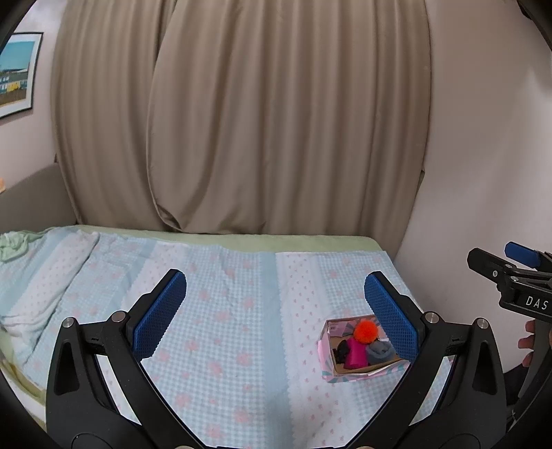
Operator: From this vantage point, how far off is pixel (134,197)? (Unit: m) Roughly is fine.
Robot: approx. 0.96m
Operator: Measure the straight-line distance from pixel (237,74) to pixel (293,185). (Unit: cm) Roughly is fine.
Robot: approx. 57cm
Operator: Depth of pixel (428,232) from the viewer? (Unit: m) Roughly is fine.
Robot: approx. 0.85m
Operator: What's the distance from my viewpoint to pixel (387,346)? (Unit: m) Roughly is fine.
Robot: approx. 0.45m
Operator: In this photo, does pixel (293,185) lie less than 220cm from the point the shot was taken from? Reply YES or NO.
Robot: YES
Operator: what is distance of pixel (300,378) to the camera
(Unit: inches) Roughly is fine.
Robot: approx. 18in
